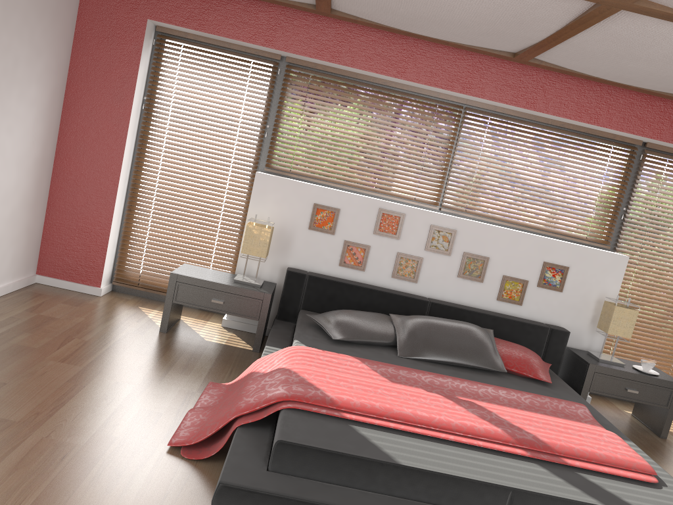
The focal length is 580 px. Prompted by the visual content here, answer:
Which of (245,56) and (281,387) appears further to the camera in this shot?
(245,56)

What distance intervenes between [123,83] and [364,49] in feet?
5.89

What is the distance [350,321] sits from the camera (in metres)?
3.70

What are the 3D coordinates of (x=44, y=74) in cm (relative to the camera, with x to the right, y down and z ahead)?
(-198, -120, 395)

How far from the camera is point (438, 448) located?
242 cm

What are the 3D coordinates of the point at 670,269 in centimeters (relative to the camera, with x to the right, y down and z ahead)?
(273, 14, 476)

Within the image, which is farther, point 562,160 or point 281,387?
point 562,160

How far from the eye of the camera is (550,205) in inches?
186

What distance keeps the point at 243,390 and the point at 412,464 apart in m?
0.92

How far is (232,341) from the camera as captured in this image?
13.6 ft

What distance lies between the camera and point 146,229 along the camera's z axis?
15.2 ft

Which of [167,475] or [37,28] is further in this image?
[37,28]

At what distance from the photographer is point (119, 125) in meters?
4.34

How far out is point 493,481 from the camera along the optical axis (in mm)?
2235

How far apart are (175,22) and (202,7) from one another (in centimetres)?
22

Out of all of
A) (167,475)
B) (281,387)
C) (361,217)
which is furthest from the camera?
(361,217)

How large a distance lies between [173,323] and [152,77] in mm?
1882

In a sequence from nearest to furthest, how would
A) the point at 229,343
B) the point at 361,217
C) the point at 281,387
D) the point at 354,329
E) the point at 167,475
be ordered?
the point at 167,475 < the point at 281,387 < the point at 354,329 < the point at 229,343 < the point at 361,217

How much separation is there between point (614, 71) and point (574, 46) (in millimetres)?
434

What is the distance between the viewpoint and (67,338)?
3505 mm

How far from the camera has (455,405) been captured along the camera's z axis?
2822 mm

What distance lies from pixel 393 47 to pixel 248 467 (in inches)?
127

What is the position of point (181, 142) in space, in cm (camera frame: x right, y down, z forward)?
(-120, -86, 453)
